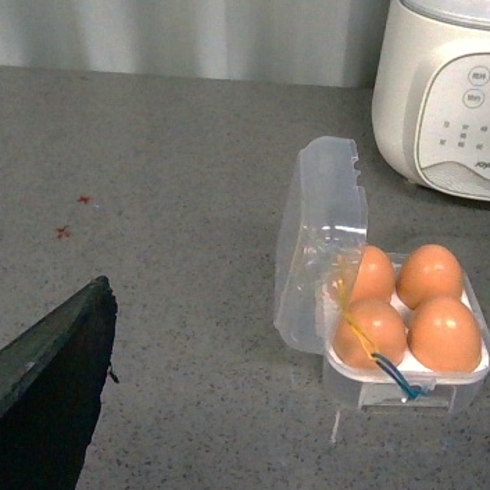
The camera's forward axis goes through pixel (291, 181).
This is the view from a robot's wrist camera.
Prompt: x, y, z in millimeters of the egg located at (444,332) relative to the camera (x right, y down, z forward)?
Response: [85, 84, 307]

